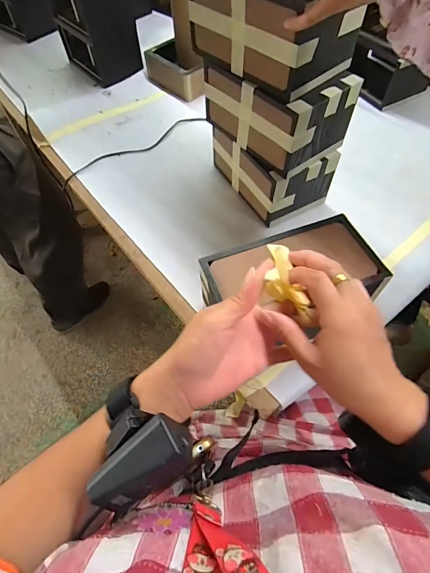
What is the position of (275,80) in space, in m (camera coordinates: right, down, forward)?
(0.081, -0.280, 0.452)

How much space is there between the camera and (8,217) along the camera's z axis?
35.94 inches

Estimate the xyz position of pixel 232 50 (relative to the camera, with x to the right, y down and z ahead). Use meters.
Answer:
(0.025, -0.341, 0.476)

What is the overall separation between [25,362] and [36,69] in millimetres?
968

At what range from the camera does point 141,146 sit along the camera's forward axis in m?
0.765

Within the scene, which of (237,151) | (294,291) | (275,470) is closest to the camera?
(275,470)

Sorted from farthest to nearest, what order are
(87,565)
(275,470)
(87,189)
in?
1. (87,189)
2. (275,470)
3. (87,565)

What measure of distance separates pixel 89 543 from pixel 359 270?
0.383 meters

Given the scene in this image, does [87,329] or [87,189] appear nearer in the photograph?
[87,189]

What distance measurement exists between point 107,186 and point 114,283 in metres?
0.732

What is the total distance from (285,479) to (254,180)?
18.62 inches

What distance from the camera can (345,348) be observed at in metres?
0.258

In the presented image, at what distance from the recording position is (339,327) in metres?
0.258

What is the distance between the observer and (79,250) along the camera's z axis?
1061 mm

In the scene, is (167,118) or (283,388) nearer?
(283,388)

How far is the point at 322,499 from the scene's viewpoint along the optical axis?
22.8cm

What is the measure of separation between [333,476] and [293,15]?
0.468m

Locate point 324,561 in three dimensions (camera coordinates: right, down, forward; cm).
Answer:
(5.9, 14.8, 18.9)

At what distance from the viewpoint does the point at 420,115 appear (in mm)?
750

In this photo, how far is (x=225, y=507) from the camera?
0.851 ft

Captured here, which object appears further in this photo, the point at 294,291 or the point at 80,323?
the point at 80,323

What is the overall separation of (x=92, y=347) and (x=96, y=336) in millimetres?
43

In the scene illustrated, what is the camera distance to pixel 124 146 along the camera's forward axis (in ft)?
2.518
